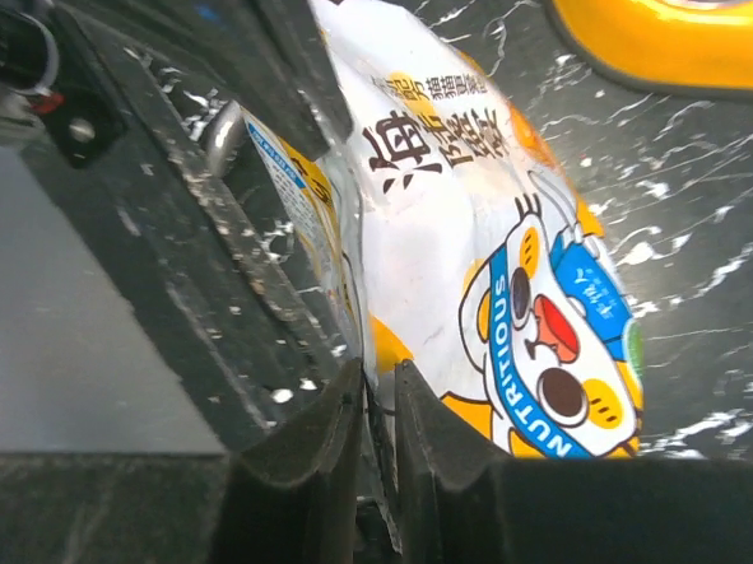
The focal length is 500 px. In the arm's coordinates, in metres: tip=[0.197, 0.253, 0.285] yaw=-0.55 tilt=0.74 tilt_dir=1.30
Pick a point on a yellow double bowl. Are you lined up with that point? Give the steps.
Yellow double bowl: pixel (683, 43)
Where the gripper would land, going straight down: (377, 370)
Error right in the picture ~ 0.142 m
Error up in the picture ~ 0.159 m
Picture right, in the arm's axes = (cos(yaw), sin(yaw)) = (cos(-0.55), sin(-0.55)) = (0.853, -0.523)
Picture up, in the arm's axes = (-sin(yaw), cos(yaw)) = (0.523, 0.853)
Move = error right * picture right + error up * picture up = 0.142 * (0.853, -0.523) + 0.159 * (0.523, 0.853) = (0.204, 0.061) m
New position = tip + move = (0.197, 0.253) + (0.204, 0.061) = (0.401, 0.314) m
Distance to move = sqrt(0.204**2 + 0.061**2) = 0.213 m
Lined up (within 0.02 m)? 0.213 >= 0.02, so no
